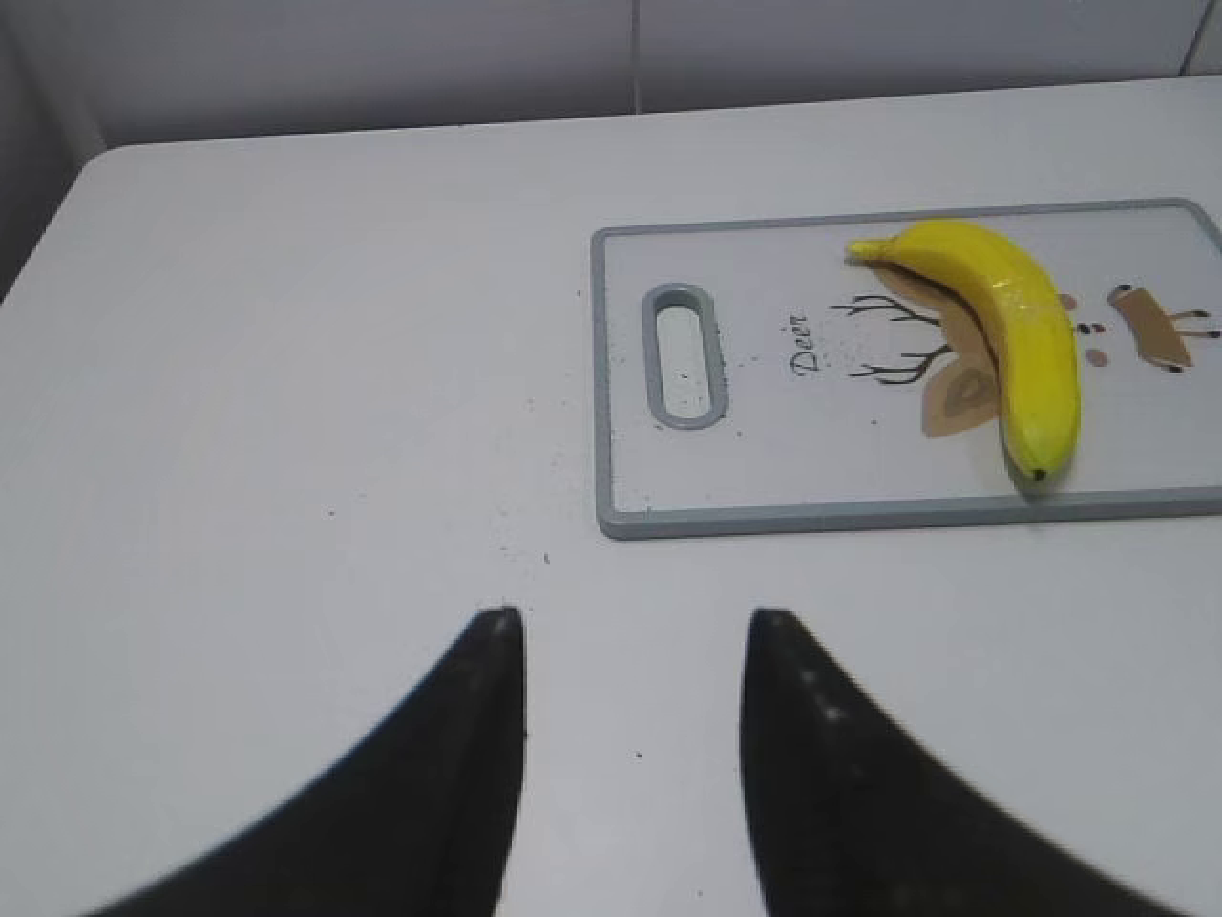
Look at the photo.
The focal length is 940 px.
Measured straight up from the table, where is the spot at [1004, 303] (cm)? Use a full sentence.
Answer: The spot at [1004, 303] is 3.5 cm above the table.
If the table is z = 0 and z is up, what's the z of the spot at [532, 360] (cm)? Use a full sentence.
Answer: The spot at [532, 360] is 0.0 cm above the table.
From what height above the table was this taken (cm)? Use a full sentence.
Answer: The camera is 35.1 cm above the table.
